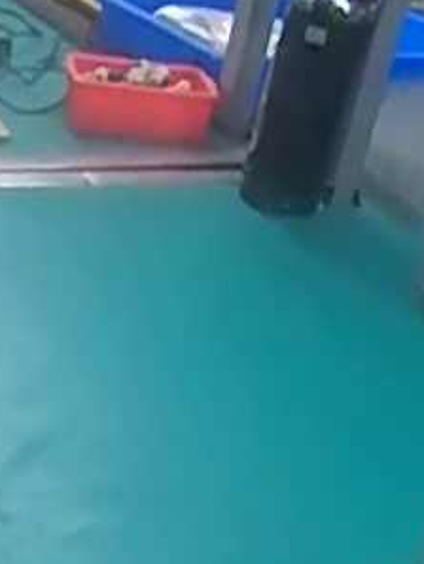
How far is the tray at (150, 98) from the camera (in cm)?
120.3
